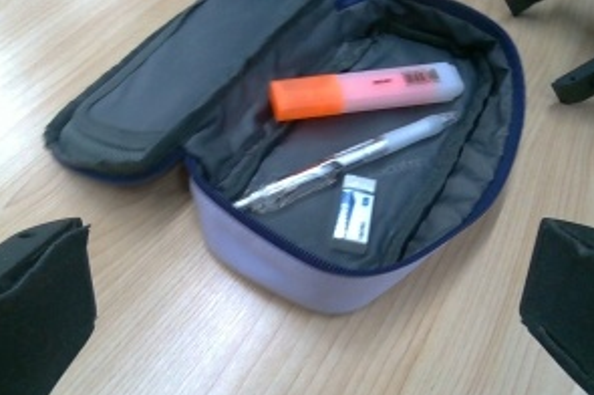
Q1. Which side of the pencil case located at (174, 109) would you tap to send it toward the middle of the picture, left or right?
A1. Left

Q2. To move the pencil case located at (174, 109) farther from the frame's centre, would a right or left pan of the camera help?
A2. Right

